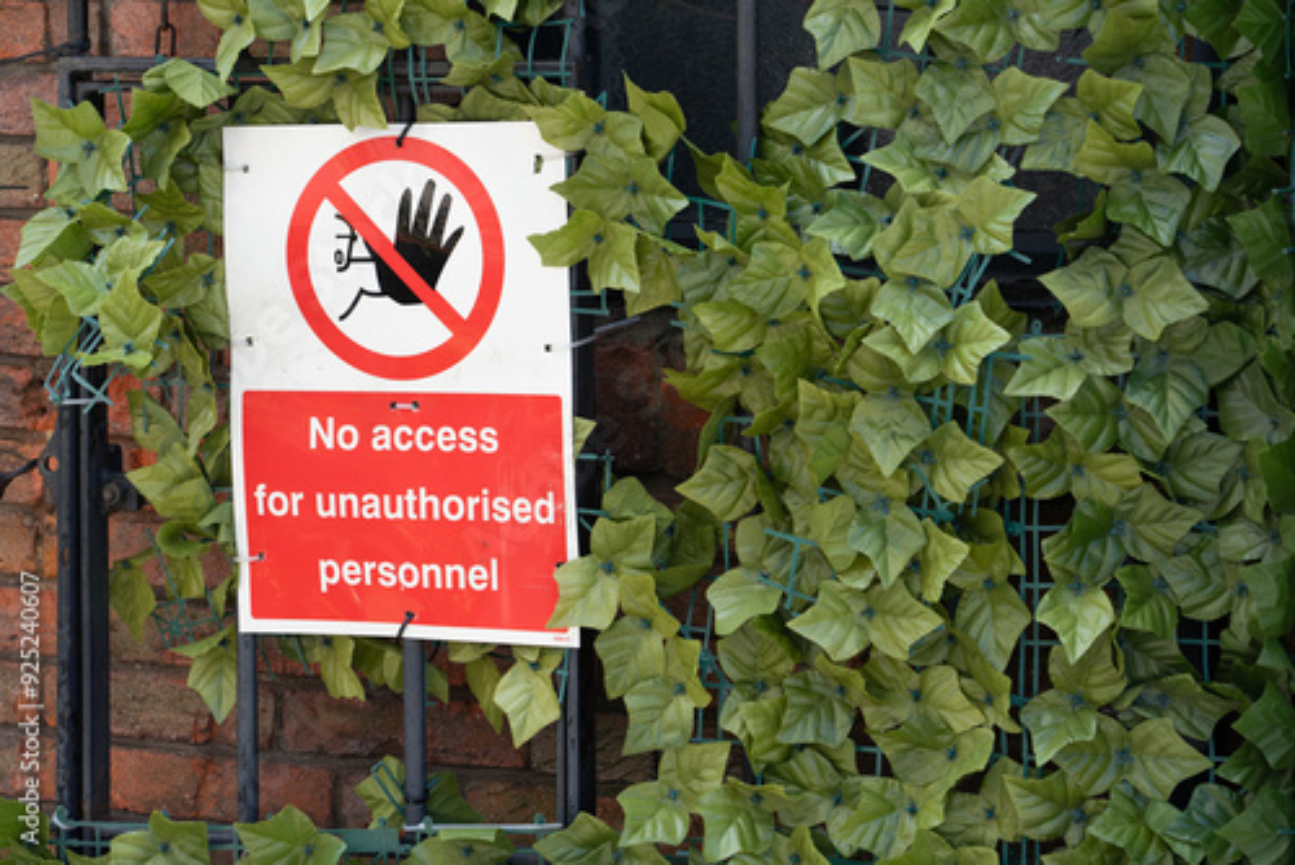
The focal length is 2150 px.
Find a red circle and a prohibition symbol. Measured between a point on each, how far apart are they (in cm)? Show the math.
Red circle: pixel (488, 257), depth ≈ 238.8 cm
Prohibition symbol: pixel (400, 255), depth ≈ 240.7 cm
Gap across the image ≈ 10.0 cm
Depth gap = 240.7 - 238.8 = 1.9 cm
Total distance = sqrt(gap across the image^2 + depth gap^2) = sqrt(10.0^2 + 1.9^2) = 10.2 cm
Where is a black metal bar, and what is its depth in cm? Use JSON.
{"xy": [97, 596], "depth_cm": 252.6}
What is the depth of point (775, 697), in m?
2.418
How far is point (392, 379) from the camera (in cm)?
242.6
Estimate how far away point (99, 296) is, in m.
2.408
